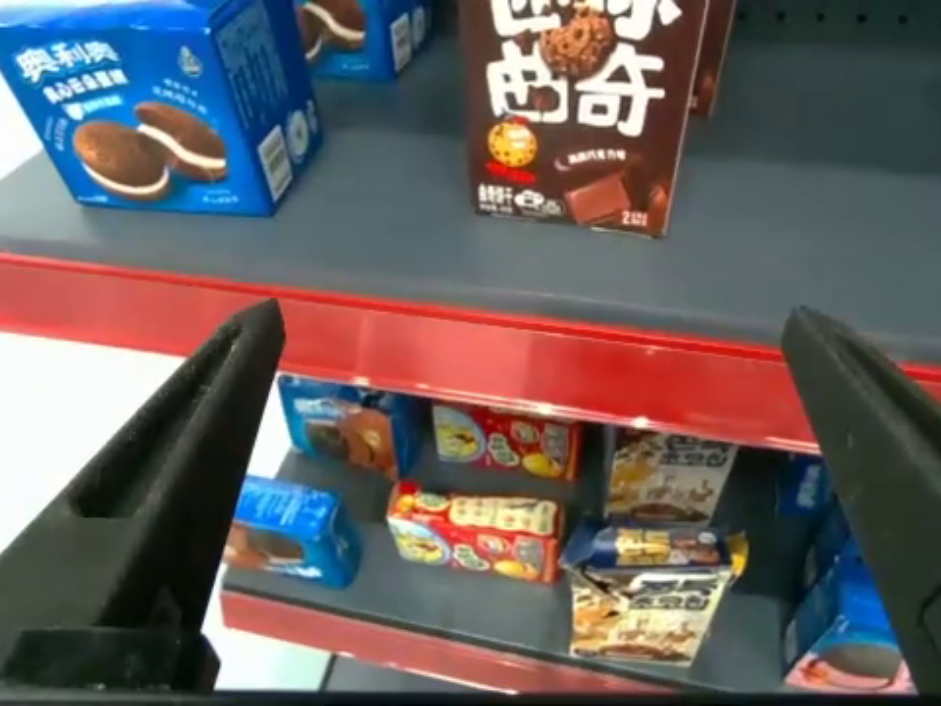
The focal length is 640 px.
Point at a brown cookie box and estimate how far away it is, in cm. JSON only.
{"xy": [581, 71], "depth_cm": 24.5}
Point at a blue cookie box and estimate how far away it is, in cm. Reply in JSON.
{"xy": [197, 55], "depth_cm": 24.9}
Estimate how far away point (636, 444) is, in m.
0.521
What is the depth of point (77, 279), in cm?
28.8
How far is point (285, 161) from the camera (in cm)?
30.7
